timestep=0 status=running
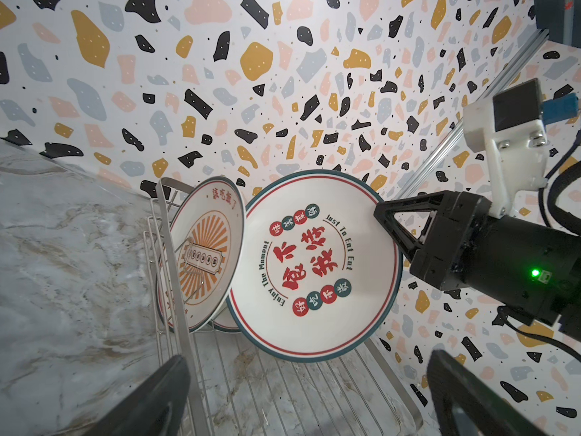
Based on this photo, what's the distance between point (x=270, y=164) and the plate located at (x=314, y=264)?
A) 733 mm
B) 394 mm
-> B
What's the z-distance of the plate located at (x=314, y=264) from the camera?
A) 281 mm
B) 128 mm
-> A
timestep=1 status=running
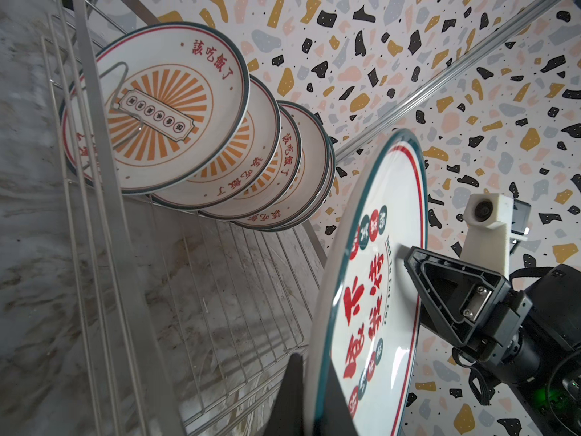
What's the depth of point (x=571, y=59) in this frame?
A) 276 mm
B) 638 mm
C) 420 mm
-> B
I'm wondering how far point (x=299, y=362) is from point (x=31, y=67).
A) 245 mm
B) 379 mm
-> B
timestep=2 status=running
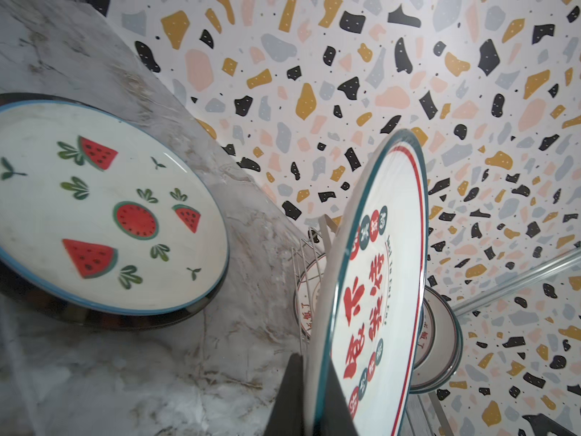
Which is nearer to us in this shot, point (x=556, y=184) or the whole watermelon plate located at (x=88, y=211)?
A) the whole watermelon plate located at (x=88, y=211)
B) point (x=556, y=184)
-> A
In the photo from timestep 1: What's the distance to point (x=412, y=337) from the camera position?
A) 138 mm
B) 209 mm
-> B
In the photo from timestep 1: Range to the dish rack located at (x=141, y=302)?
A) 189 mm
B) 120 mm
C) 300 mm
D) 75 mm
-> B
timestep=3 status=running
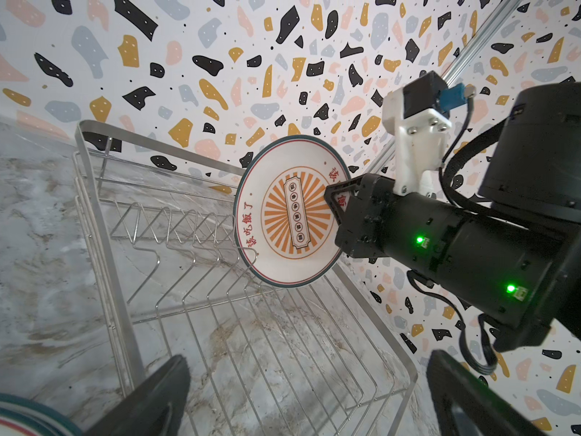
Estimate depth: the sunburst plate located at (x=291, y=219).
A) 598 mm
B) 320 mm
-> B
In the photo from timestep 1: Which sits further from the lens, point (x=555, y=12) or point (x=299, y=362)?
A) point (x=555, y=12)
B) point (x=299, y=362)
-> A
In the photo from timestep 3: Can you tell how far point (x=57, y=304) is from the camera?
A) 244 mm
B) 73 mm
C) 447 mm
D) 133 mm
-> A
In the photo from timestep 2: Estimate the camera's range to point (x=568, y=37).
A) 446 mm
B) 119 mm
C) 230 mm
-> A
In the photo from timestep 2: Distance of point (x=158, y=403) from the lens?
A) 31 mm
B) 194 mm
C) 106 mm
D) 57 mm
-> B
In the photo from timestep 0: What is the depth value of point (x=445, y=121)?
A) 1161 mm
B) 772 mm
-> B
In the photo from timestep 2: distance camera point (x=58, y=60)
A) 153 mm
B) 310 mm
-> B
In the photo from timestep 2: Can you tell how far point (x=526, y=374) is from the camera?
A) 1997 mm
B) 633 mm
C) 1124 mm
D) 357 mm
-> B
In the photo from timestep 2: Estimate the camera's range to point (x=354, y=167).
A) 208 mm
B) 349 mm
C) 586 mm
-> C
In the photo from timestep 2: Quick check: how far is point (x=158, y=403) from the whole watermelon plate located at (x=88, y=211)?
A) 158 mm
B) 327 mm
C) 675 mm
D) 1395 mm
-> A
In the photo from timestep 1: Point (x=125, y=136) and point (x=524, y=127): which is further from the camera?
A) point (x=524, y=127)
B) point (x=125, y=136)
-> A
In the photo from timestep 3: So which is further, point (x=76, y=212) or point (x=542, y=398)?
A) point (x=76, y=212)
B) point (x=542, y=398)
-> B
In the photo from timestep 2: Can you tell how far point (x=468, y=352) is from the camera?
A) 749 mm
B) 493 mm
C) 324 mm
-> A
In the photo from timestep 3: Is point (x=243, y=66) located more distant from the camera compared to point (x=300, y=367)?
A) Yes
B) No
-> A
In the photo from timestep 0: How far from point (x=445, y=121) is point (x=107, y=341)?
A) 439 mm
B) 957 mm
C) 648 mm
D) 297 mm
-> B
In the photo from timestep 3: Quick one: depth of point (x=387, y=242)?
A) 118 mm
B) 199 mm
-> B
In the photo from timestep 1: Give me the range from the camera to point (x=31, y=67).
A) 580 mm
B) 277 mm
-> B
